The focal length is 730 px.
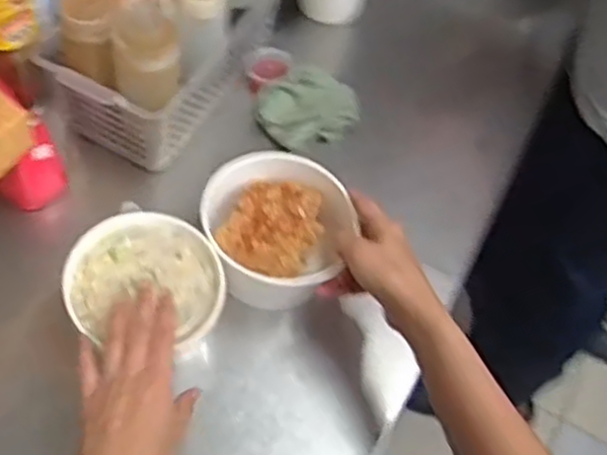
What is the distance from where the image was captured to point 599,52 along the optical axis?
0.854 meters

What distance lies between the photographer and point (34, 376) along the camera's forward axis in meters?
0.603

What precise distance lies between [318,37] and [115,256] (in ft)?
1.446

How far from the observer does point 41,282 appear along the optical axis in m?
0.749

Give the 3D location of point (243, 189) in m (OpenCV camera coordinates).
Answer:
(-0.062, -0.035, 0.698)

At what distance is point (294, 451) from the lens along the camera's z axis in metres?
0.639

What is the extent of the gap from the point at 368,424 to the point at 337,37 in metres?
0.469

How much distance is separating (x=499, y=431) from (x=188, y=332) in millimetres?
234

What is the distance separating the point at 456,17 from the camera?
1.086m

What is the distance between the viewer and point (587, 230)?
1099 mm

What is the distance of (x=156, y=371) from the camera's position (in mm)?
522

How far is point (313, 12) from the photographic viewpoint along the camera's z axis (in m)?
0.919

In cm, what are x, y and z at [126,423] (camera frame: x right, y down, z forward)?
(-12.3, 13.5, 48.7)

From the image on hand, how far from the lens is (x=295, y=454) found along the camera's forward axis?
638 millimetres

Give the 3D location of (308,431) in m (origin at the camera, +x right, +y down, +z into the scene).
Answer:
(-0.002, 0.176, 0.650)
